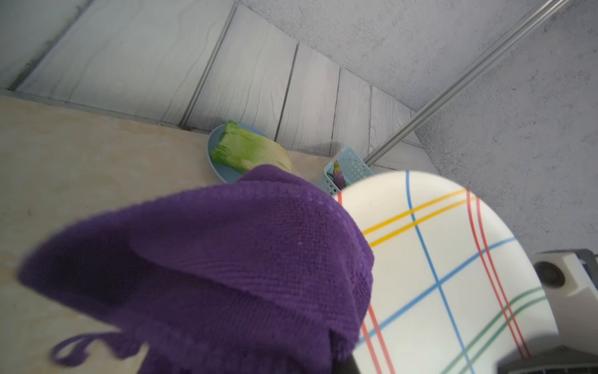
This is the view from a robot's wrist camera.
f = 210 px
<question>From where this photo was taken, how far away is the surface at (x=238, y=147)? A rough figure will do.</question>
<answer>41 cm.</answer>
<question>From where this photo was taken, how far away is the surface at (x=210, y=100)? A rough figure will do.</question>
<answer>42 cm.</answer>
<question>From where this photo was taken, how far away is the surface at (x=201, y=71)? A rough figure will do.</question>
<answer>38 cm.</answer>
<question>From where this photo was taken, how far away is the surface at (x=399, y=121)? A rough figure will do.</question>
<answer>72 cm.</answer>
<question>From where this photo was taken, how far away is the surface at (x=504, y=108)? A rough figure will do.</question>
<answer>58 cm.</answer>
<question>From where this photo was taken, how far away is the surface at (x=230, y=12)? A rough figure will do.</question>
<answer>37 cm.</answer>
